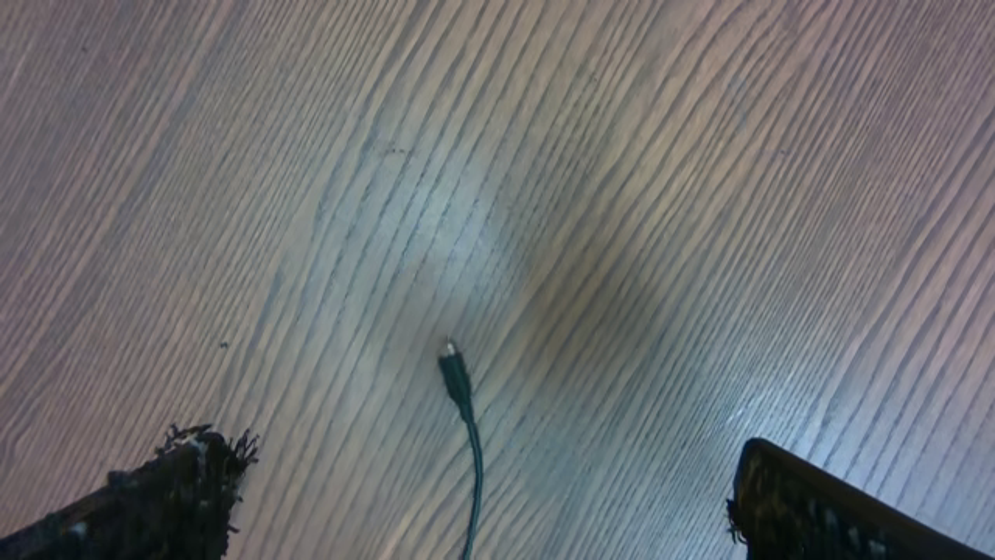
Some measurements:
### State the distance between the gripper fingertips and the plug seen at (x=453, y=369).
About 172 millimetres.

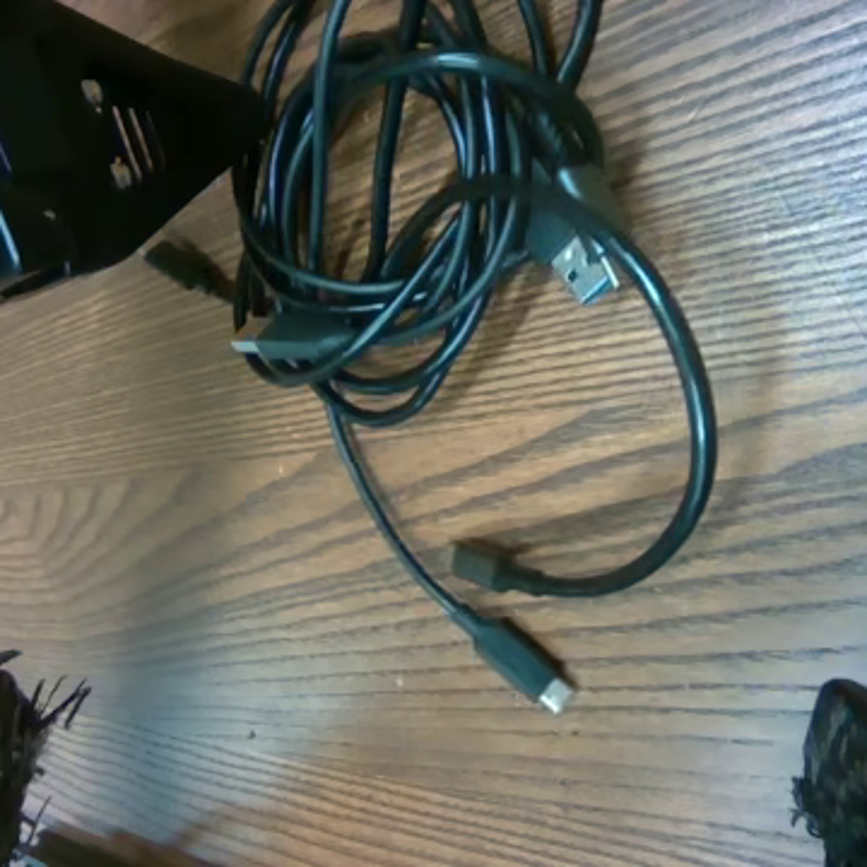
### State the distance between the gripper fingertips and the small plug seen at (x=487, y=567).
About 134 millimetres.

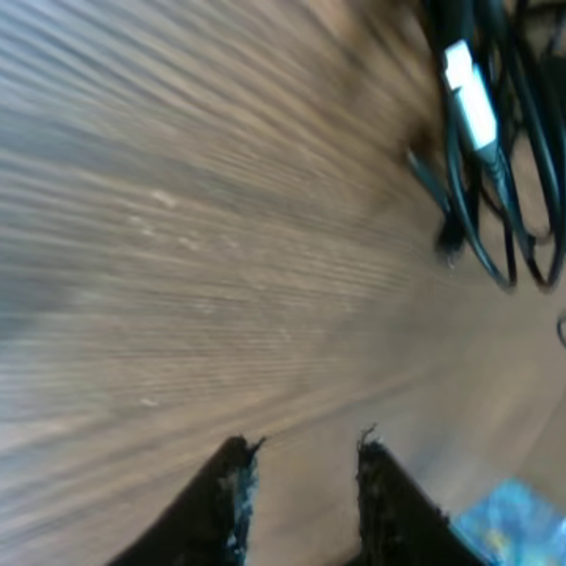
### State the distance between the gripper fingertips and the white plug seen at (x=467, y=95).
About 158 millimetres.

